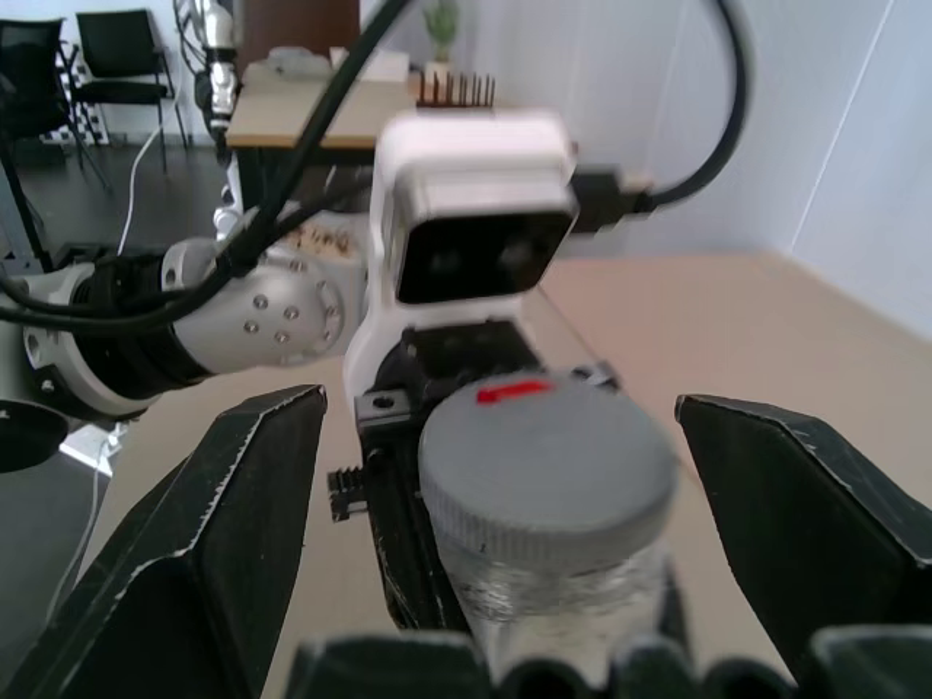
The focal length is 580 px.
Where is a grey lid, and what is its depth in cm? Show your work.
Pixel: (555, 476)
Edges: (420, 456), (673, 488)
Span in the image = sqrt((673 - 420)^2 + (488 - 456)^2) = 255 px
Real span: about 4.4 cm
Depth = focal length * real span / span in the image = 580 * 4.4 / 255 = 10.0 cm
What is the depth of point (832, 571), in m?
0.067
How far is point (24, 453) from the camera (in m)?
0.240
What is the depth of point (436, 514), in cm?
9.8
